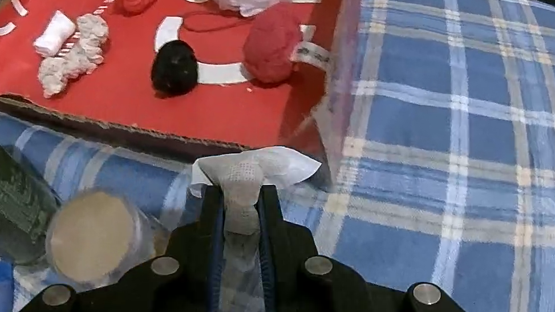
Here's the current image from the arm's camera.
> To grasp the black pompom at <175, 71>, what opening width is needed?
Approximately 3cm
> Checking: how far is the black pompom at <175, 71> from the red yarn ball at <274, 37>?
Approximately 7cm
